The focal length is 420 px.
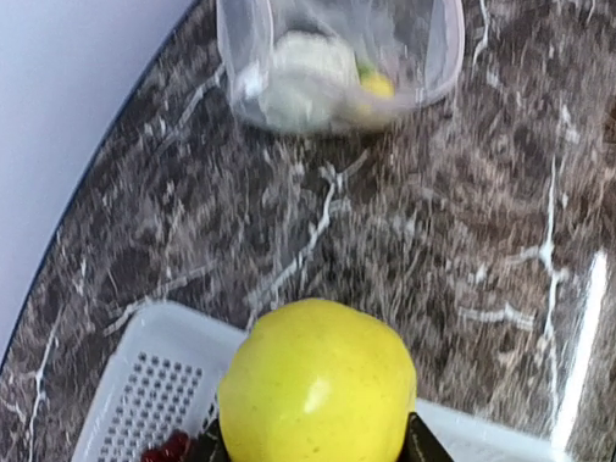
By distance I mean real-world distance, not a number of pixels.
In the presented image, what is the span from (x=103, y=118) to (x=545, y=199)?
2.008 ft

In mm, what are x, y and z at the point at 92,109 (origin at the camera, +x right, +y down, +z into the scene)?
(-329, -183, 561)

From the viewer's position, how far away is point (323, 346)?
7.6 centimetres

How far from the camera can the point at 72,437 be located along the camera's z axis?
15.87 inches

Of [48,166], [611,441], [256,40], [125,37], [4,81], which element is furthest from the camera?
[125,37]

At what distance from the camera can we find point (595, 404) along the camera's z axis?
0.912 ft

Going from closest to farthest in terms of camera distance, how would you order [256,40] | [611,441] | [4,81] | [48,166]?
1. [256,40]
2. [611,441]
3. [4,81]
4. [48,166]

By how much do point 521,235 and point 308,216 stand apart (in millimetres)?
210

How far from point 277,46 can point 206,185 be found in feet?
0.990

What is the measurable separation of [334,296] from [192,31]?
49.5 cm

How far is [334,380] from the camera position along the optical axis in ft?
0.239

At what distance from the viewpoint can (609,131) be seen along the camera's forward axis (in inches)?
14.10

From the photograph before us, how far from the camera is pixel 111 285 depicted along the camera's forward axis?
1.521 feet

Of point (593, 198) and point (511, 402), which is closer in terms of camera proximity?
point (511, 402)

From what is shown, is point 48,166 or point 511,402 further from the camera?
point 48,166

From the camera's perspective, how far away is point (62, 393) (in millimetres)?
429

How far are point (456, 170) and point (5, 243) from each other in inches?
22.90

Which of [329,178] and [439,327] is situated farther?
[329,178]

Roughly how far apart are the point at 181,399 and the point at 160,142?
334mm

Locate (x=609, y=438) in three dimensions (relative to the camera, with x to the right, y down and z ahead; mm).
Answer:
(256, 180, 263)

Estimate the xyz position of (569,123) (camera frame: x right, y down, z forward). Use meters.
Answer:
(0.278, -0.111, 0.375)

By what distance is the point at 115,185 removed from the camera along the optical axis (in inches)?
20.59

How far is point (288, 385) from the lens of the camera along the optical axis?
7.3cm
